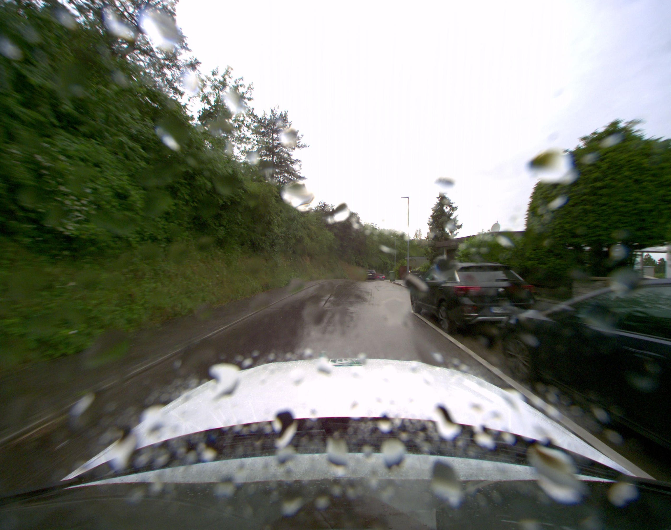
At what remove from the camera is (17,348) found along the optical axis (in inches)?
145

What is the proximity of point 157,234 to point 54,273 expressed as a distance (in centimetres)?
284

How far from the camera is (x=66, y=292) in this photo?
15.4 feet

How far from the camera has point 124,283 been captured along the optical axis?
5.74 metres

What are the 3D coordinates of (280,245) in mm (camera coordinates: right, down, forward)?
(-3920, -1402, 18095)

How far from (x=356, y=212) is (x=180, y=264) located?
50999 mm

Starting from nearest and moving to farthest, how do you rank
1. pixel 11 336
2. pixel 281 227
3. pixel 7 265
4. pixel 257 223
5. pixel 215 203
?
pixel 11 336 < pixel 7 265 < pixel 215 203 < pixel 257 223 < pixel 281 227

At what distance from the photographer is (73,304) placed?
15.1 ft

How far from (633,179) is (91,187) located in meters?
11.6

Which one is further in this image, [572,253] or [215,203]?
[215,203]

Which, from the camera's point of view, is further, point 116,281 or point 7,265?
point 116,281

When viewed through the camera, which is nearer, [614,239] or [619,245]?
[614,239]

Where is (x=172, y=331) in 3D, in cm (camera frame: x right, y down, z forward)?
(-356, 143, 562)

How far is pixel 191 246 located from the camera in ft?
29.3

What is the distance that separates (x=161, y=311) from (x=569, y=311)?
25.4 ft

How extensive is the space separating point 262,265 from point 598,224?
12618 millimetres

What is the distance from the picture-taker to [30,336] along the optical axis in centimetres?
386

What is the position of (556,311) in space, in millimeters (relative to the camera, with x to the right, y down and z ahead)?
(2290, 475, 2609)

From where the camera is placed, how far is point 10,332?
370 cm

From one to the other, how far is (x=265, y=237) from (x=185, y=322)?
26.0ft

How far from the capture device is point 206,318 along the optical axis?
277 inches

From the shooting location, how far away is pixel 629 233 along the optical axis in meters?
5.37

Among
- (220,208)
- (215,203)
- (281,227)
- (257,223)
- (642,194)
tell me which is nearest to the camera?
(642,194)
